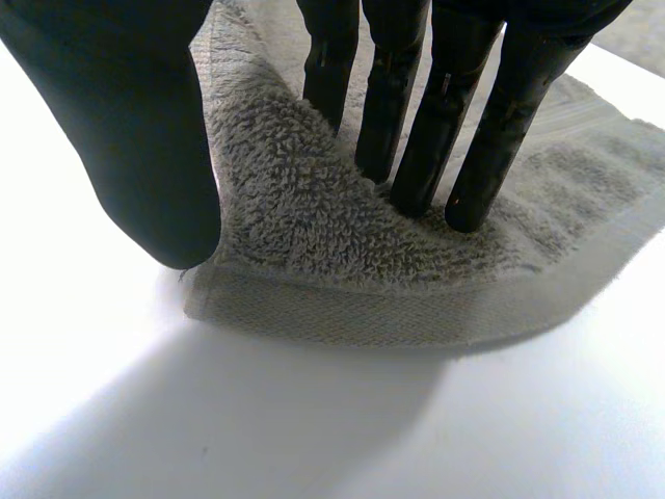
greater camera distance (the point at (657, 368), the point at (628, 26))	the point at (628, 26)
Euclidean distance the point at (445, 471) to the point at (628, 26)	0.65 m
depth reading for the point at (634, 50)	0.53 m
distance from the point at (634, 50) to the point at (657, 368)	0.56 m
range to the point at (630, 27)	0.53 m
